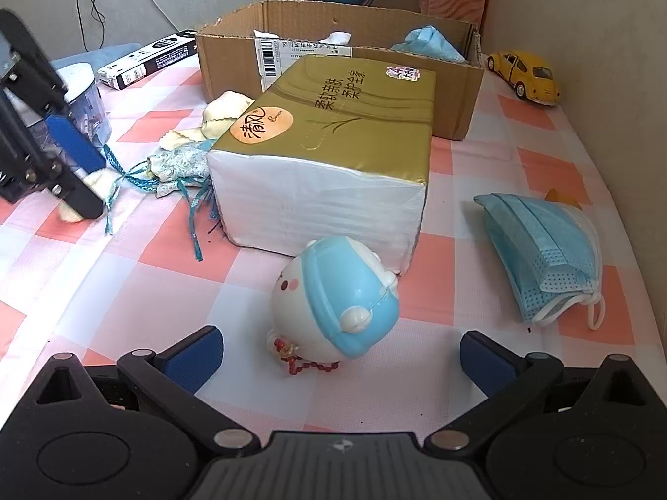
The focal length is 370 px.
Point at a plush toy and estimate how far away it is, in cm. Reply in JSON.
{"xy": [338, 307], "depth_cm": 10.9}
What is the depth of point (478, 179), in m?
0.235
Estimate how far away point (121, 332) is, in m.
0.151
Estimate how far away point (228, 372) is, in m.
0.143
